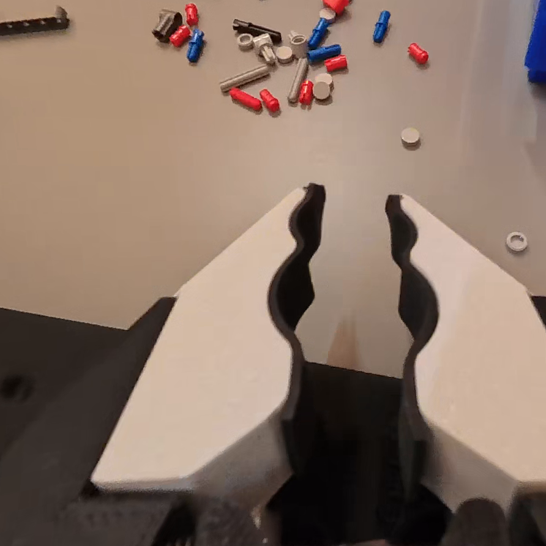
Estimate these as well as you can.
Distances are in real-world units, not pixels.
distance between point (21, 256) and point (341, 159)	13.3 cm
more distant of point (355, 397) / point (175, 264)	point (175, 264)
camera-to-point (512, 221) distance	18.0 cm
